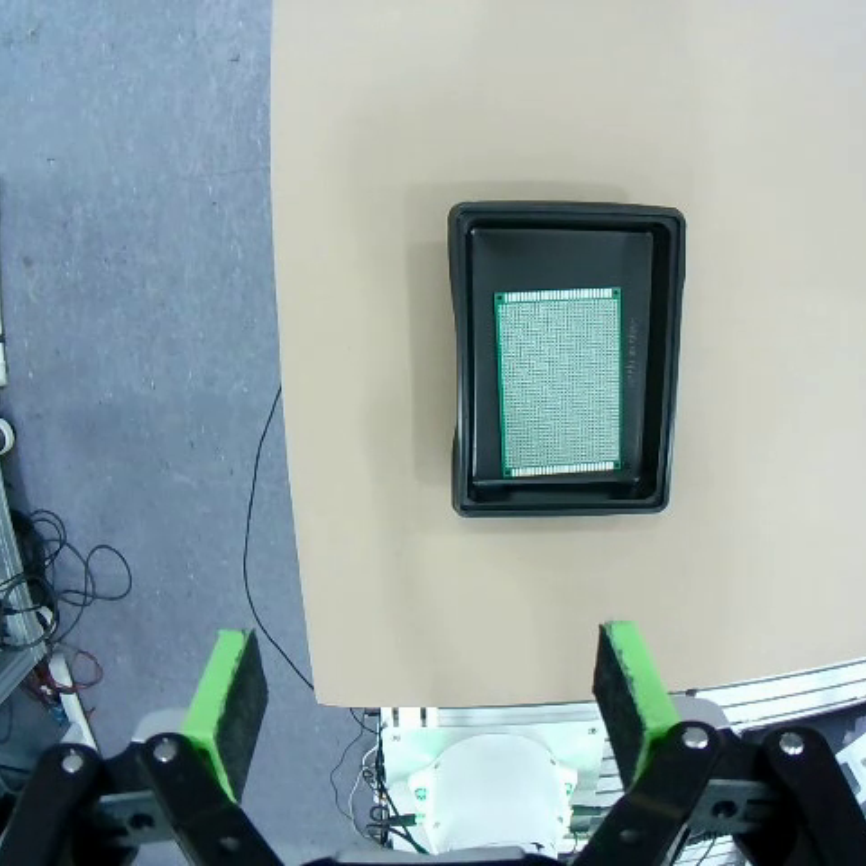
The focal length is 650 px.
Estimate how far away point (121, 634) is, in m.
1.47
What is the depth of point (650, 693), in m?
0.11
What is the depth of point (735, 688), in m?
0.63
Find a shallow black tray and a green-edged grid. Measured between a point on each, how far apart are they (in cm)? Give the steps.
Shallow black tray: at (507, 244), depth ≈ 38.1 cm
Green-edged grid: at (560, 334), depth ≈ 39.7 cm
Offset in the image plane ≈ 6.3 cm
Depth offset = 39.7 − 38.1 = 1.6 cm
Total distance = √(offset in the image plane² + depth offset²) = √(6.3² + 1.6²) = 6.5 cm
